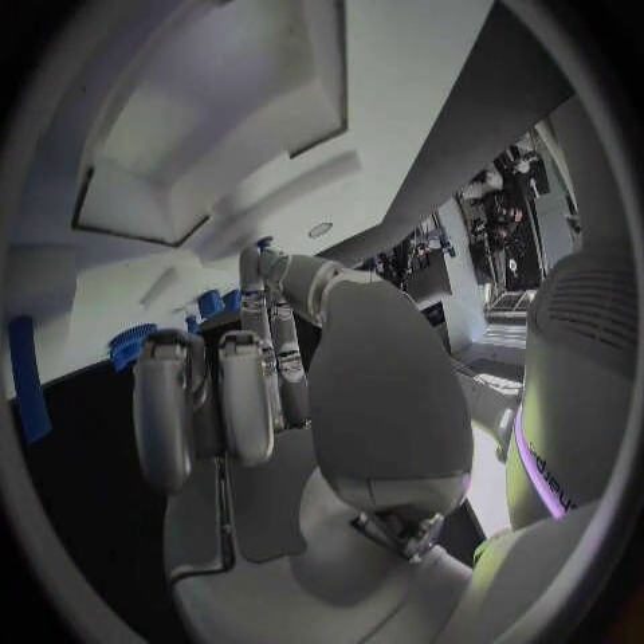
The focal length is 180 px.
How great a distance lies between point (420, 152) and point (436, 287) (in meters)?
1.619

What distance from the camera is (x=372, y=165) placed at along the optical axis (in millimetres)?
93

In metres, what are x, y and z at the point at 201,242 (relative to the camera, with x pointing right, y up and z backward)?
(-0.066, 0.036, -0.088)

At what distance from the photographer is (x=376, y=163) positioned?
91mm

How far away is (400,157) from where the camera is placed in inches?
3.64

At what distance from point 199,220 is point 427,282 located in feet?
5.553

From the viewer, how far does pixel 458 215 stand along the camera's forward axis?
2.331m

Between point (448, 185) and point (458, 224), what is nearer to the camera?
point (448, 185)

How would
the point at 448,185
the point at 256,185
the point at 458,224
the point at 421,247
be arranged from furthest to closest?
the point at 458,224 → the point at 421,247 → the point at 448,185 → the point at 256,185

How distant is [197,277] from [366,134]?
0.136 metres

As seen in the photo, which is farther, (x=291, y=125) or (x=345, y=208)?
(x=345, y=208)

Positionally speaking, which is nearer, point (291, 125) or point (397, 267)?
point (291, 125)

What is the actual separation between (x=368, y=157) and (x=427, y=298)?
1596mm

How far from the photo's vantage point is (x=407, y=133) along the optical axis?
0.071 meters

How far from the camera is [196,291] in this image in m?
0.142

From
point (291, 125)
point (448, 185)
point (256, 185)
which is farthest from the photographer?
point (448, 185)

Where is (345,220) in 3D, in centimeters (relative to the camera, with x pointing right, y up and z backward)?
(2.8, 7.8, -16.4)

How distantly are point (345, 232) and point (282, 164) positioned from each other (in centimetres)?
14.7

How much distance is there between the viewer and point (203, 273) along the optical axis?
121mm

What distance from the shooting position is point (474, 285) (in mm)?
2415

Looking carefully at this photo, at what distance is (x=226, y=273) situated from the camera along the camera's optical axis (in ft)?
0.466

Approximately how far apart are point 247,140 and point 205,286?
0.138 m

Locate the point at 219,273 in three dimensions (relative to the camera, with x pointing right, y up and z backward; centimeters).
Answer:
(-8.1, 3.2, -13.5)
